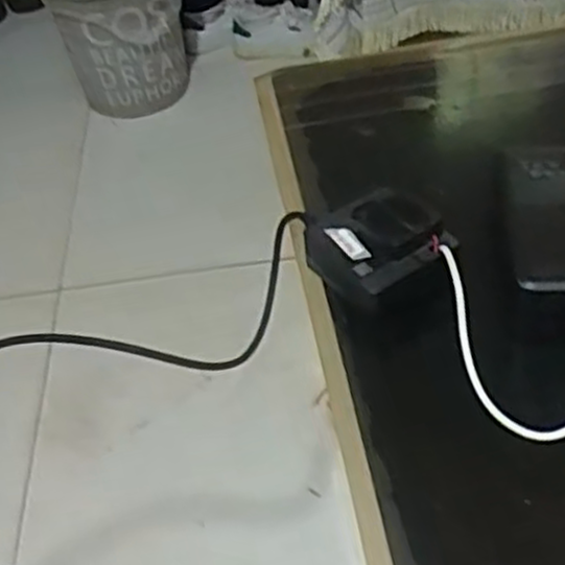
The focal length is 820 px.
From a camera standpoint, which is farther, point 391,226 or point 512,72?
point 512,72

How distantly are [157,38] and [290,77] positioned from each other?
2.107 feet

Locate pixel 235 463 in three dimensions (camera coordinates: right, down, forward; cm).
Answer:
(-5.5, 20.9, 96.6)

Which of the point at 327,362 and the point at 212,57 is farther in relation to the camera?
the point at 212,57

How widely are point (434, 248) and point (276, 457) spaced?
1.684ft

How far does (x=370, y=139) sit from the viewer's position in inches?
25.59

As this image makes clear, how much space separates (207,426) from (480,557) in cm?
62.4

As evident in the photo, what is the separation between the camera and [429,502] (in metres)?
0.431

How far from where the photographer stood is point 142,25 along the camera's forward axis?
4.032 ft

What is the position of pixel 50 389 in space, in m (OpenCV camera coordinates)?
(-0.293, 0.134, 1.045)

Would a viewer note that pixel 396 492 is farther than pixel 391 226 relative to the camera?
No

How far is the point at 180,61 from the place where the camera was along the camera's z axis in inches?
53.00

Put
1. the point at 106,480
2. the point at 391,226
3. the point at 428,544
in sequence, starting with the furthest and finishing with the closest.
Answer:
the point at 106,480
the point at 391,226
the point at 428,544

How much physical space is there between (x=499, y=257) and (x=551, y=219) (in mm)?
45

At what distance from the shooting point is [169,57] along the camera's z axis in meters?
1.325

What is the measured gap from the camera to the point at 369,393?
0.489 metres

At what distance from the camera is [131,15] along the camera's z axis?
3.915 ft

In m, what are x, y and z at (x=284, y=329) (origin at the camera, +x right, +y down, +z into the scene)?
(0.003, 0.061, 1.078)

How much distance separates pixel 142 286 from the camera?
3.834ft

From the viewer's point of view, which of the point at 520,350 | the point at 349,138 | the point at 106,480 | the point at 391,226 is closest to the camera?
the point at 391,226

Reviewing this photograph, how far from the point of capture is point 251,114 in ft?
4.493

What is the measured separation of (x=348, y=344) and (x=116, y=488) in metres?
0.554

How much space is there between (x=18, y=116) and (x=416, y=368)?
44.32 inches
